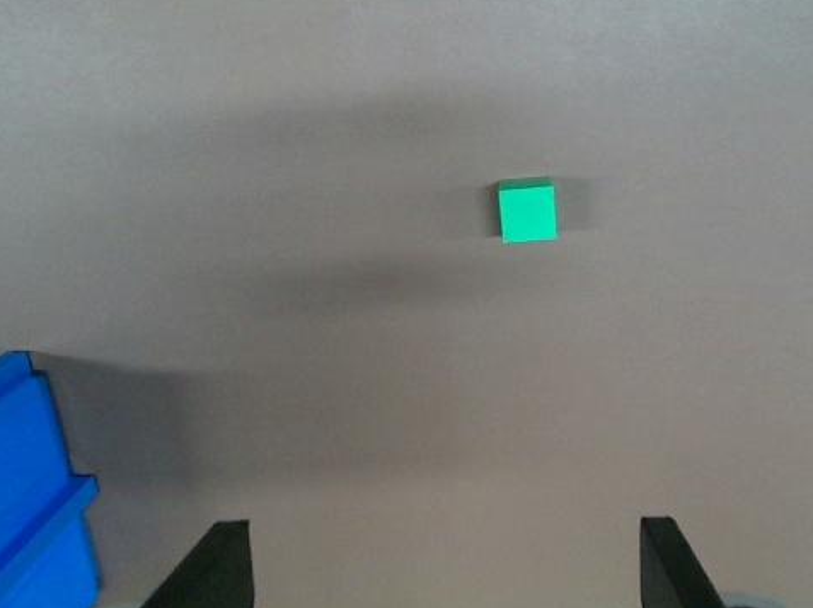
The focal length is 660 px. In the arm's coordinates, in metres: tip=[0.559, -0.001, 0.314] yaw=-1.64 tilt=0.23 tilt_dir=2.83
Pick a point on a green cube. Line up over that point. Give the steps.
Green cube: pixel (529, 215)
Going straight down, the gripper lands at: (495, 224)
Offset right in the image ≈ 0.023 m
Offset up in the image ≈ 0.014 m
Image right, in the arm's axes = (cos(yaw), sin(yaw)) = (cos(-1.64), sin(-1.64)) = (-0.069, -0.998)
Image up, in the arm's axes = (-sin(yaw), cos(yaw)) = (0.998, -0.069)
Move = offset right × image right + offset up × image up = 0.023 × (-0.069, -0.998) + 0.014 × (0.998, -0.069) = (0.012, -0.024) m
Target = tip + move = (0.559, -0.001) + (0.012, -0.024) = (0.571, -0.025) m
Distance to move = √(0.012² + (-0.024)²) = 0.027 m
Lined up before the move (within 0.02 m)? 0.027 ≥ 0.02, so no
